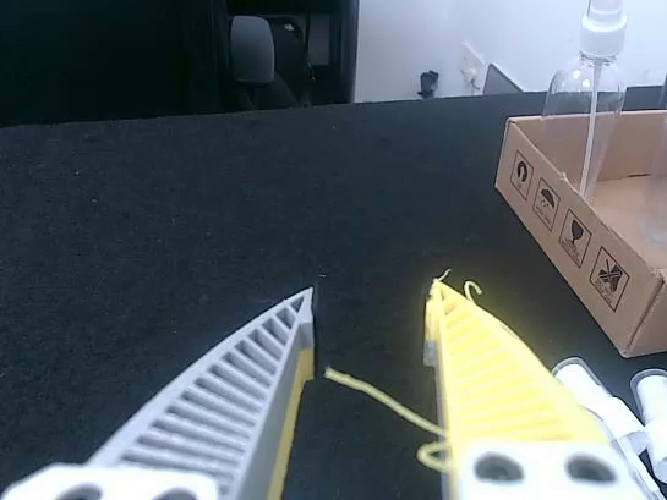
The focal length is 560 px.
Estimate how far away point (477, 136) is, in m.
0.407
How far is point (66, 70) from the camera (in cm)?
64.1
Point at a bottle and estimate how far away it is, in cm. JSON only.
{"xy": [585, 97], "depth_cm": 30.9}
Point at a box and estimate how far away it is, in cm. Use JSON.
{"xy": [654, 298], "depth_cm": 23.3}
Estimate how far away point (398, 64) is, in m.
1.655
